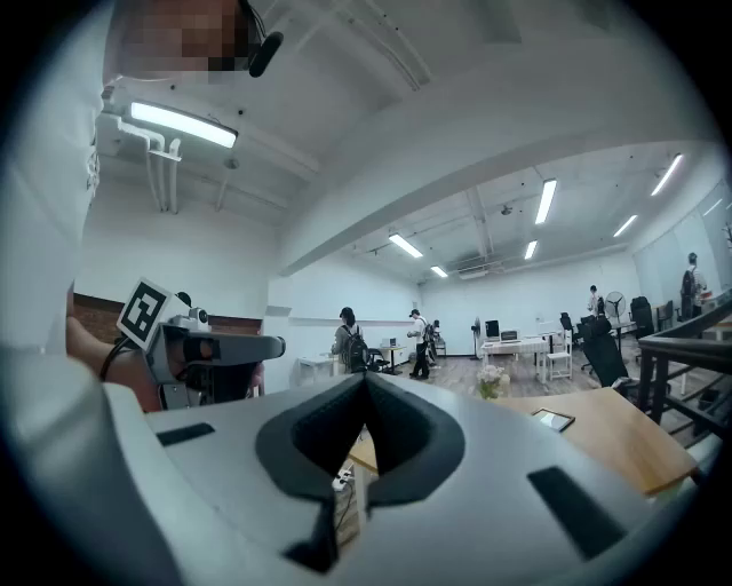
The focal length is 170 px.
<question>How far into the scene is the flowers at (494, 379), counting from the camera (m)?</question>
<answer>0.551 meters.</answer>
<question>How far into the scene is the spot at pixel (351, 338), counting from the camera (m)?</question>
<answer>2.143 meters.</answer>
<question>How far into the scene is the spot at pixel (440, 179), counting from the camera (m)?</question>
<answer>0.927 meters.</answer>
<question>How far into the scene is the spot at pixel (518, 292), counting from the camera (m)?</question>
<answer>4.279 meters.</answer>
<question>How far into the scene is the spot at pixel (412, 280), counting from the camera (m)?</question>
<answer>6.080 meters.</answer>
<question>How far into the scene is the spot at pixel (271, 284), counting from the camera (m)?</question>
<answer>2.381 meters.</answer>
